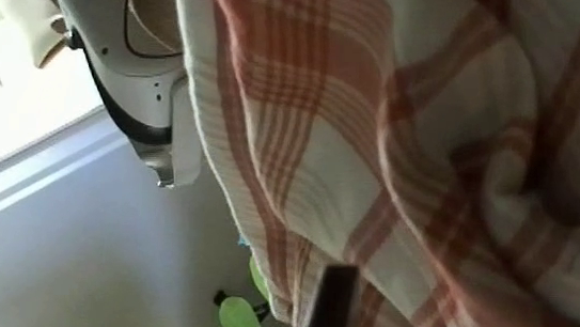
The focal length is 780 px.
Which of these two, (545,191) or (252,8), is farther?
(252,8)

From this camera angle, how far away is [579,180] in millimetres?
154

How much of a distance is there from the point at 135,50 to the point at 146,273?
1.562 meters

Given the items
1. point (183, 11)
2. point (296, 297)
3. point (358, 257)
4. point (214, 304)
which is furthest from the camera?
point (214, 304)

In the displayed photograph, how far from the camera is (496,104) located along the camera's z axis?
15.9 cm

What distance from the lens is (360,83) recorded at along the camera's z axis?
0.627 feet

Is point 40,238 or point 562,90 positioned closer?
point 562,90

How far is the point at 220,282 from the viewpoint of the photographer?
7.600ft

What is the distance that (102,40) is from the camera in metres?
0.710

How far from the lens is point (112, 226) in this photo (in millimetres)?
2069

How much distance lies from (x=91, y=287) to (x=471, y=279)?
2086mm

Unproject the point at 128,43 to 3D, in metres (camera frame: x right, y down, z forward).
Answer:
(-0.132, -0.100, 0.698)

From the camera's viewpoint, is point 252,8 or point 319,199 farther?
point 319,199

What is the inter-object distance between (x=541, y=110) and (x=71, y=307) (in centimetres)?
211.7

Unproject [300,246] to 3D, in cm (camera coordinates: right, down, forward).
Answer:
(0.4, 3.0, 28.6)

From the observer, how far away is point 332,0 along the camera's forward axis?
0.551 ft

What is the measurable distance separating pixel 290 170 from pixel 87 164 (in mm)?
1780

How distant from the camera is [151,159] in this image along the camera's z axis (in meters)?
0.837

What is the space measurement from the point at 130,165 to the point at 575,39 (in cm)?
190.3

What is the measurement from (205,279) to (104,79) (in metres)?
1.603

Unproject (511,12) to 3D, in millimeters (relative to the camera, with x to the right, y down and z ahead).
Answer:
(46, -32, 161)

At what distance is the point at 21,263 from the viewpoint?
2022mm

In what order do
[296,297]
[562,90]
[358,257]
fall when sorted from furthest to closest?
[296,297] > [358,257] > [562,90]
